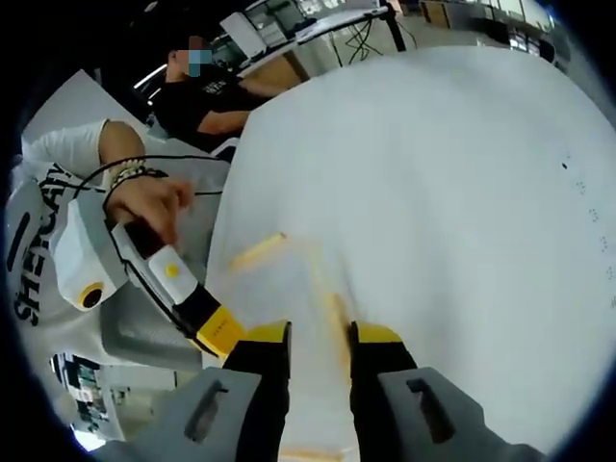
- If I'm looking through this camera, how far away is pixel (313, 365)? In m, please. Number only.
= 0.174
- Does the camera see pixel (233, 142) from a shorter distance than pixel (270, 178)? Reply YES or NO.
= NO
- Which one is less deep in the scene, pixel (466, 146) or pixel (273, 102)?
= pixel (466, 146)
- For the log: distance between pixel (273, 102) and pixel (270, 178)? In m, please. Number only.
= 0.338
